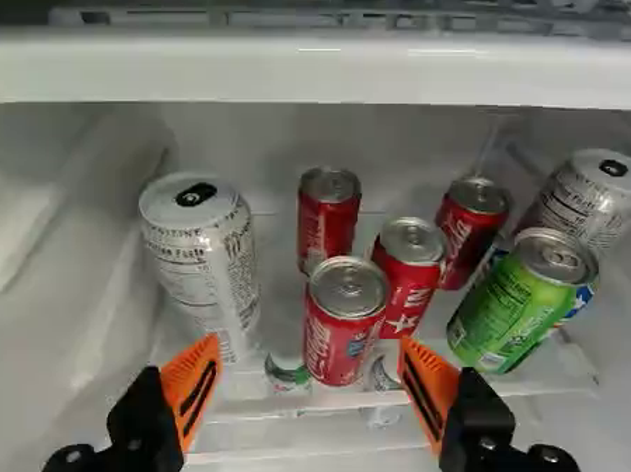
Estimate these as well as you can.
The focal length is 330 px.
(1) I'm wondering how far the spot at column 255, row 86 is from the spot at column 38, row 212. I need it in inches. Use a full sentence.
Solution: The vector from the spot at column 38, row 212 to the spot at column 255, row 86 has a length of 5.4 inches.
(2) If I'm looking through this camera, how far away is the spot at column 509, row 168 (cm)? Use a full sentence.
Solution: The estimated depth of the spot at column 509, row 168 from the camera is 39.3 centimetres.
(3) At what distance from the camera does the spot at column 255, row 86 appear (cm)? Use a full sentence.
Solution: The camera sees the spot at column 255, row 86 at a depth of 10.2 centimetres.
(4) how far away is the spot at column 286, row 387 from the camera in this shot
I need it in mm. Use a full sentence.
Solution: The spot at column 286, row 387 lies at roughly 304 millimetres from the camera.
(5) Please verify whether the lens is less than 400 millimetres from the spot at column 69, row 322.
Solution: Yes.
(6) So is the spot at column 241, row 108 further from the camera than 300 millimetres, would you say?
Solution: Yes.
